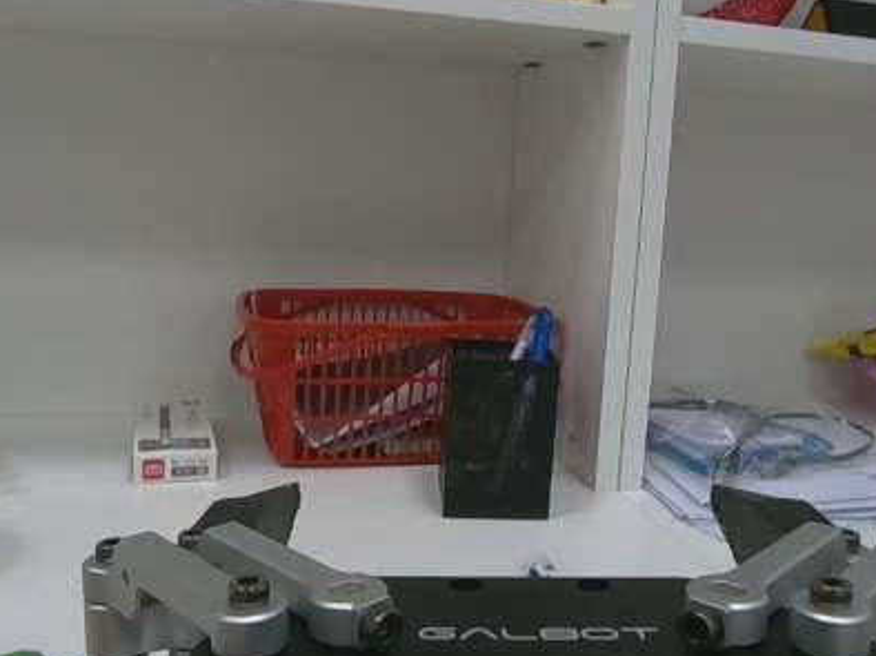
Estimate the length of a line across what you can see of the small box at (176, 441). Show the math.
Actual span ~ 5.7 cm
Edges: (134, 441), (214, 441)
Span in pixels = 214 - 134 = 80 px
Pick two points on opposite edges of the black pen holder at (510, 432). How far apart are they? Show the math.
Actual span ~ 7.0 cm
Edges: (448, 428), (554, 435)
Span in pixels = sqrt((554 - 448)**2 + (435 - 428)**2) = 106 px
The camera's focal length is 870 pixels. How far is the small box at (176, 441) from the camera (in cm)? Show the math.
Distance from the camera = focal length * actual span / span in pixels = 870 * 5.7 / 80 = 62.0 cm
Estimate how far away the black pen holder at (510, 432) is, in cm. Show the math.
Distance from the camera = focal length * actual span / span in pixels = 870 * 7.0 / 106 = 57.5 cm
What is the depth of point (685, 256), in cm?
89.9
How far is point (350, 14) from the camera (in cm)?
57.6
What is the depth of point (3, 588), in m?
0.45
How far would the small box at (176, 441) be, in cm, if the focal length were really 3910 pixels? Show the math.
Distance from the camera = focal length * actual span / span in pixels = 3910 * 5.7 / 80 = 278.6 cm
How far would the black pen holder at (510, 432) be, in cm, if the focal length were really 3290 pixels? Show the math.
Distance from the camera = focal length * actual span / span in pixels = 3290 * 7.0 / 106 = 217.3 cm
